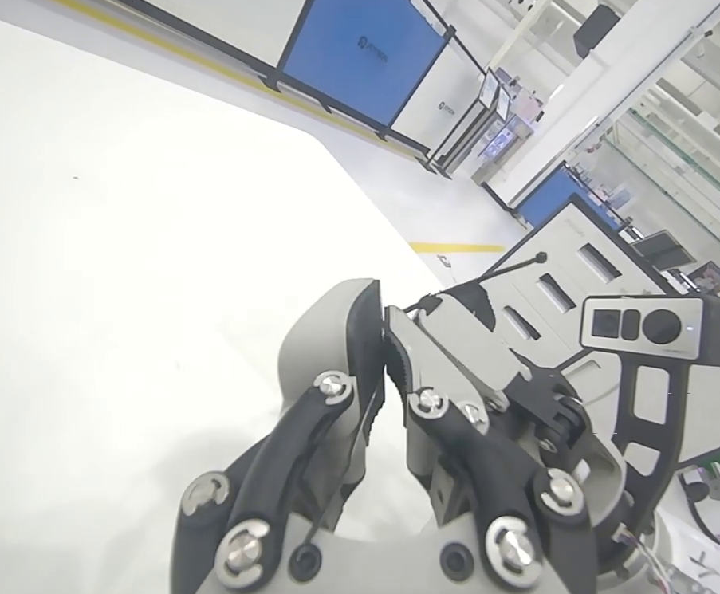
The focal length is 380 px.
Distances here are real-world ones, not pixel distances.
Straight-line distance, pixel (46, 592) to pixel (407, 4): 302 cm.
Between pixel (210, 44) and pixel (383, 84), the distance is 124 cm.
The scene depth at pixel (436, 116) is 326 cm.
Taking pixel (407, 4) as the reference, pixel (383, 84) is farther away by 41 cm.
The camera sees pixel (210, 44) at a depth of 207 cm.
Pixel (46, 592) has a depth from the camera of 14 cm.
